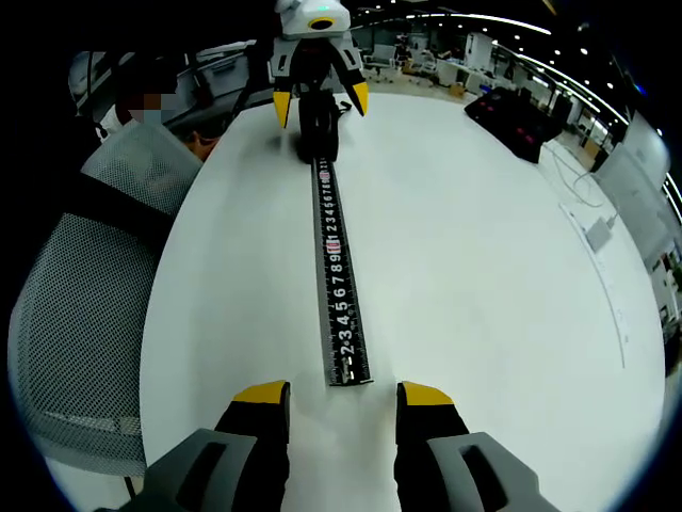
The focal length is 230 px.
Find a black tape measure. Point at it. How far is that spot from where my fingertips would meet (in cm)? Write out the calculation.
Where the fingertips would meet: pixel (350, 375), depth ≈ 12.5 cm
Black tape measure: pixel (346, 363), depth ≈ 12.6 cm
Forward = object depth - fingertip depth = 12.6 - 12.5 = 0.1 cm
Right of the fingertips ≈ -0.2 cm
Down from the fingertips ≈ -0.8 cm
Total distance = √(forward² + right² + down²) = √(0.1² + (-0.2)² + (-0.8)²) = 0.8 cm
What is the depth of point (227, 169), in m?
0.260
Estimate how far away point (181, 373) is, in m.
0.127
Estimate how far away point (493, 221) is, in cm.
20.0
